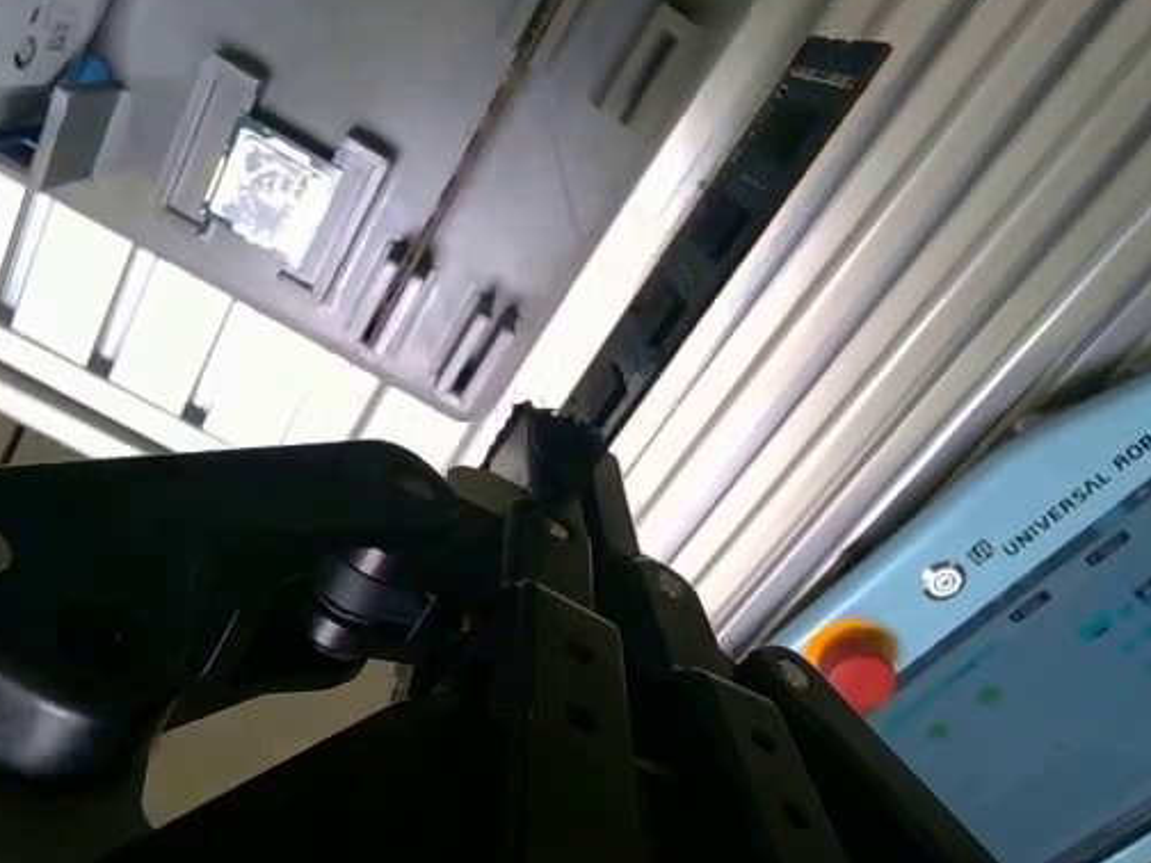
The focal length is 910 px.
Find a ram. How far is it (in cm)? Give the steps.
Location: (720, 211)
Edges: (587, 421), (850, 42)
Span in the image = √((850 - 587)² + (421 - 42)²) = 461 px
Actual span ≈ 7.2 cm
Depth = focal length · actual span / span in the image = 910 · 7.2 / 461 = 14.2 cm
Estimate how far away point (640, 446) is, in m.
0.365
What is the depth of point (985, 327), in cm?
33.9
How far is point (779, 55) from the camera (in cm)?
29.7
